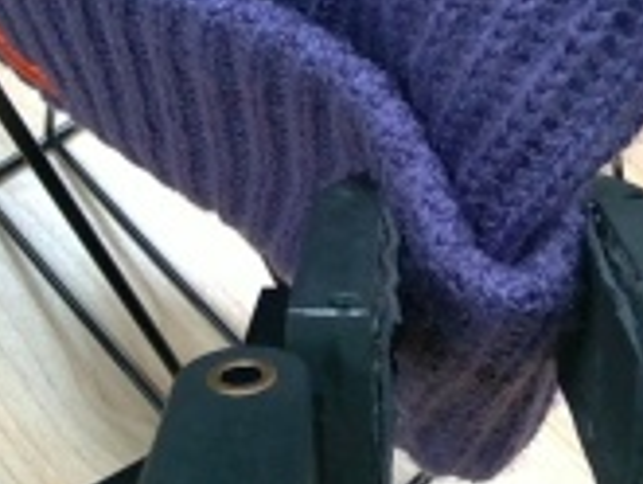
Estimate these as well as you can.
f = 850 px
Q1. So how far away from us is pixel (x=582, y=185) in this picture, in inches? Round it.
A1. 3 inches

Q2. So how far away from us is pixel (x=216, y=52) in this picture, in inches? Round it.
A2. 5 inches

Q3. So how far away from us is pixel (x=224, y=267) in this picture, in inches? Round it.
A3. 12 inches

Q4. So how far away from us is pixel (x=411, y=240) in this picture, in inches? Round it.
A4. 4 inches

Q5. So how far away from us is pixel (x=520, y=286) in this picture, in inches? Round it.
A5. 4 inches

